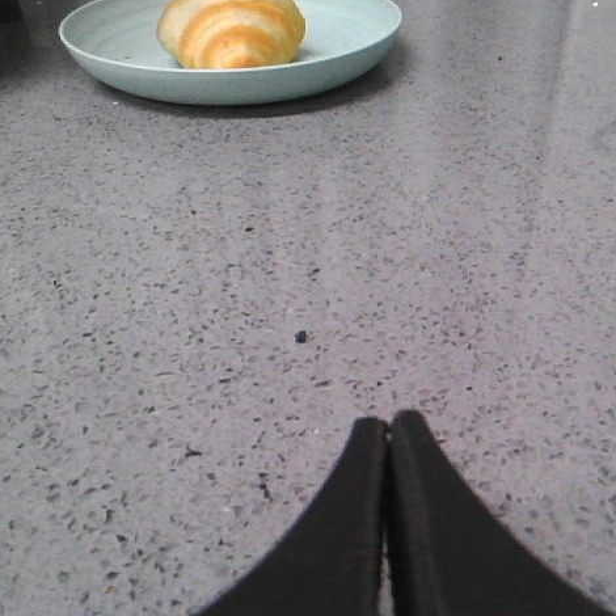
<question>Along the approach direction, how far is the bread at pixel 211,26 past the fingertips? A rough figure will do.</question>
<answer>Around 11 inches.</answer>
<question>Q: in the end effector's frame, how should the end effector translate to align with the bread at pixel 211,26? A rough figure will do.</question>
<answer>Left: 4 inches, up: 3 inches.</answer>
